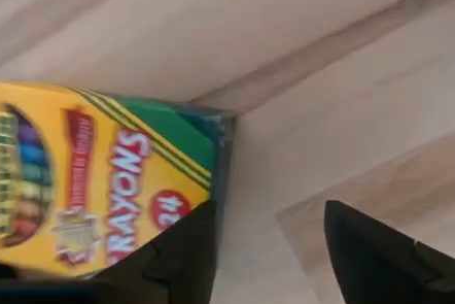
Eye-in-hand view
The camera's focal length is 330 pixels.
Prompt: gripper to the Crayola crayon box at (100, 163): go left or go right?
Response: Left

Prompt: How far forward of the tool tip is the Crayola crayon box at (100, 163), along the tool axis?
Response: 0.7 inches

